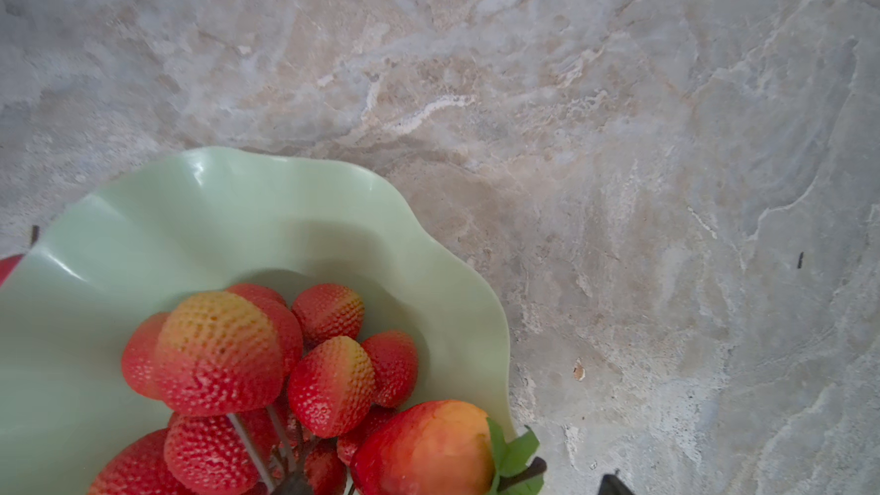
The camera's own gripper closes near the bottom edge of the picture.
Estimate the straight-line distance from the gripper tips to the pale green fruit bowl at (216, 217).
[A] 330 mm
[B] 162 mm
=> B
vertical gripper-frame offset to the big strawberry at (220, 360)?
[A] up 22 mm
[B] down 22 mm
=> A
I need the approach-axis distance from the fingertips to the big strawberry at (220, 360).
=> 22 mm
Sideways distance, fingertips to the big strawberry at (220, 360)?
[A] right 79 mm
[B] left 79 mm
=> B
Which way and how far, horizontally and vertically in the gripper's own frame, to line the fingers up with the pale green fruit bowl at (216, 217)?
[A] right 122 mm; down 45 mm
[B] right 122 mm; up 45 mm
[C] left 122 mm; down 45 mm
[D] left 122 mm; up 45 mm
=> D
